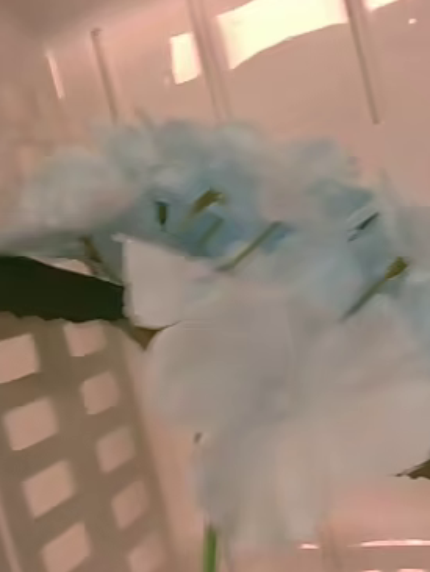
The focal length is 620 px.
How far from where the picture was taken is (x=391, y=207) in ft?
0.755

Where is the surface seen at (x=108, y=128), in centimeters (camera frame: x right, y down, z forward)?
(-4.7, -7.1, 28.2)

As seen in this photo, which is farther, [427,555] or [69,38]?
[69,38]

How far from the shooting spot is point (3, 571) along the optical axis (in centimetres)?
21.3

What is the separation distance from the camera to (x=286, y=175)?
0.804 ft

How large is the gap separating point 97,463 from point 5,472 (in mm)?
47

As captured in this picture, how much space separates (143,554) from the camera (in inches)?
10.54

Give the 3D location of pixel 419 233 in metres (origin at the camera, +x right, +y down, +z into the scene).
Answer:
(0.076, -0.019, 0.223)

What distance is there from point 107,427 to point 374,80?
0.181 metres

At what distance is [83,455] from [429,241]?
162 mm

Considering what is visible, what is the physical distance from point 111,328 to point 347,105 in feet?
0.470

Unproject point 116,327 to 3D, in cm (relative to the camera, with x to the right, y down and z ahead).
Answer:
(-4.6, 2.0, 29.0)

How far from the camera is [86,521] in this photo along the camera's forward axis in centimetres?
24.8

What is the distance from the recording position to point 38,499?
9.14 inches

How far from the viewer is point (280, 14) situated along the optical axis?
0.811ft

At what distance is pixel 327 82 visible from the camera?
0.797 ft

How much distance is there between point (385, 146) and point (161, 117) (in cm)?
9.9

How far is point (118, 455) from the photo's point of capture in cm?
27.1

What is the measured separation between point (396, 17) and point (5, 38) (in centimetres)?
16.2

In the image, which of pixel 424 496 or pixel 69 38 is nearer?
pixel 424 496

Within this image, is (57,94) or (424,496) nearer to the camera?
(424,496)
